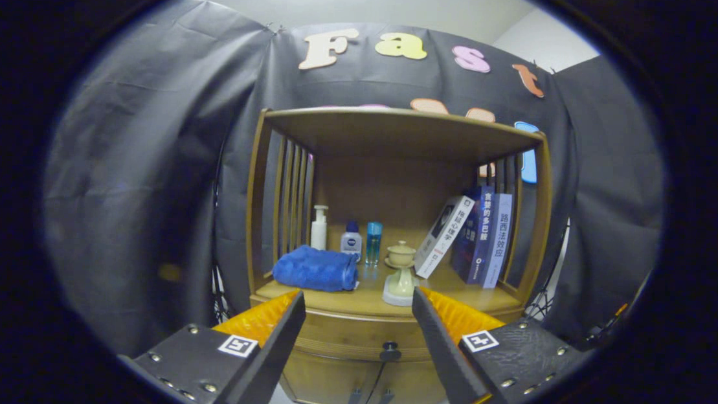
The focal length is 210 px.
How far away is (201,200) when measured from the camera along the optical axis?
0.622m

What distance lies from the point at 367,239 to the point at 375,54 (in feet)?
2.856

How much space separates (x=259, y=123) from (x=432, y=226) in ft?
1.902

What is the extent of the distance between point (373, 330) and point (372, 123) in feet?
1.396

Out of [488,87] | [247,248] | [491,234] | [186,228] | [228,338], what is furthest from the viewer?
[488,87]

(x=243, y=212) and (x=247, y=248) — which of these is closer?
(x=247, y=248)

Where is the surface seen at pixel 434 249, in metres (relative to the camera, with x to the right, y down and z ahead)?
(0.184, 0.132, 0.484)

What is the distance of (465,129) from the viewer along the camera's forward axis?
342mm

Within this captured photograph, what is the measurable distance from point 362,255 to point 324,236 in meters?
0.137

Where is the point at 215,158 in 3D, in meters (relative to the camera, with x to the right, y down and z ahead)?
(-0.543, -0.198, 0.655)

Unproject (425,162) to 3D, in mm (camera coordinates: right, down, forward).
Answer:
(216, -148, 657)

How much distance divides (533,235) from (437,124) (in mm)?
309

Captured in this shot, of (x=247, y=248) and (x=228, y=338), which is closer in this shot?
(x=228, y=338)

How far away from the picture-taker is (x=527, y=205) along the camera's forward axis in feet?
2.157

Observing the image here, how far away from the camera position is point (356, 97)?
71.6cm

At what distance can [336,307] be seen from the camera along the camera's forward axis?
12.91 inches

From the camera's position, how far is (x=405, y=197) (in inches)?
26.12

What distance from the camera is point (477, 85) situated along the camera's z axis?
2.157ft

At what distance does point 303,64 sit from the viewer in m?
0.736

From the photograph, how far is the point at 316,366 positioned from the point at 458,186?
27.24 inches

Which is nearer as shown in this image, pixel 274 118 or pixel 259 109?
pixel 274 118

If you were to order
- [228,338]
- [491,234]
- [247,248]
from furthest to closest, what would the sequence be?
[491,234] > [247,248] > [228,338]

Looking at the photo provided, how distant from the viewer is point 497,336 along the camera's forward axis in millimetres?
57
